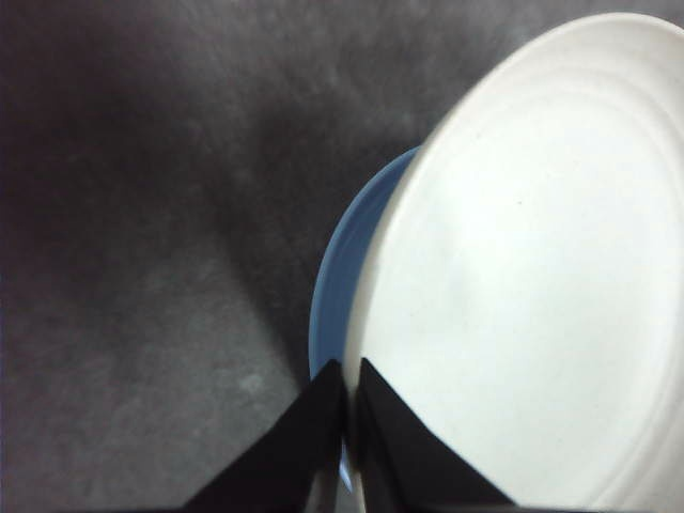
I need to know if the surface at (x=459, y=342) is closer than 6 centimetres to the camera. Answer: nope
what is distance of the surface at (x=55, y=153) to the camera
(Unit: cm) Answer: 19.0 centimetres
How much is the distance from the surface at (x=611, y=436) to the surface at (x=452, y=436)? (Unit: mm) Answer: 93 millimetres
